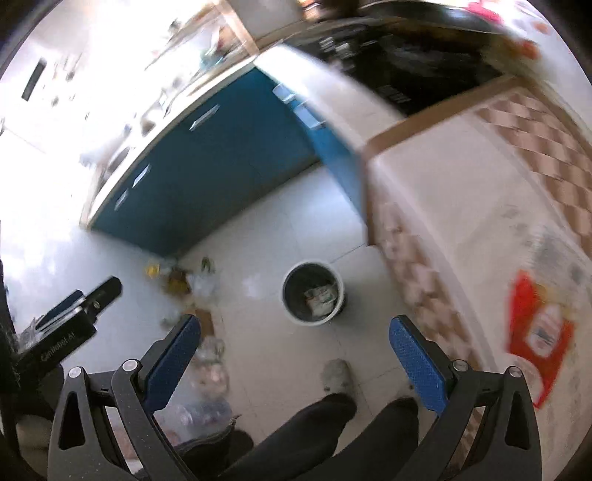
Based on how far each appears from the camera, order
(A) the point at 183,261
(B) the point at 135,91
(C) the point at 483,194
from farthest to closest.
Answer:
(A) the point at 183,261 → (B) the point at 135,91 → (C) the point at 483,194

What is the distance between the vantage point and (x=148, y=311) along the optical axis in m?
1.08

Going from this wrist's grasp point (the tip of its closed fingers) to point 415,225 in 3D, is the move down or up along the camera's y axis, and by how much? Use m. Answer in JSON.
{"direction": "up", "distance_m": 0.067}

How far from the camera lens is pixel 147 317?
1.05m

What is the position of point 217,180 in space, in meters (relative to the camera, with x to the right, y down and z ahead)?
(-0.410, -0.373, 1.129)

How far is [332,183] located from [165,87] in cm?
101.5

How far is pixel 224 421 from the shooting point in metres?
1.00

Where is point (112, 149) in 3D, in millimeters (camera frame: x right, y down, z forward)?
(-1220, -675, 1041)

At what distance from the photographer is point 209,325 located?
1224 mm

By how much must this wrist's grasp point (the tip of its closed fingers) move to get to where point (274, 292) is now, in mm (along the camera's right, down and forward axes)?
(-103, 196, 1059)

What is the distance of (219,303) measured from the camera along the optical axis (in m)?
1.32

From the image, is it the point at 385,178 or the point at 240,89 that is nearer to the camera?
the point at 385,178

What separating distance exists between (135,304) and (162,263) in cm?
34.2

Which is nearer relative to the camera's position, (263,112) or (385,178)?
(385,178)

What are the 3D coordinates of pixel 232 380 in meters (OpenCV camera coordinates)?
(-0.353, 0.759, 1.115)

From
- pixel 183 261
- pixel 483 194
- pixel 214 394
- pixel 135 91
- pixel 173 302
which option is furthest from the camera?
pixel 183 261

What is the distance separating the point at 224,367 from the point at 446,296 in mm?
1263

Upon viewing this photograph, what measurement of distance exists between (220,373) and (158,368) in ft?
4.22

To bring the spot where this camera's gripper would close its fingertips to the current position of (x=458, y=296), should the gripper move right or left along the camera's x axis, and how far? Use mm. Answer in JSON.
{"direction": "right", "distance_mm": 193}

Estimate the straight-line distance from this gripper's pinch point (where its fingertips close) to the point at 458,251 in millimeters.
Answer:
216

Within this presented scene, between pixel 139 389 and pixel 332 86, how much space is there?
0.56 metres

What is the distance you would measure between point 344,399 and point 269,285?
705 millimetres

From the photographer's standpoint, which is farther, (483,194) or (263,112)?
(263,112)

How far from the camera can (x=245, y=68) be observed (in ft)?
2.21

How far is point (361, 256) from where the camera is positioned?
1.05 meters

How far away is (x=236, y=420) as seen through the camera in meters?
1.02

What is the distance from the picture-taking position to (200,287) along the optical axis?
1.19 metres
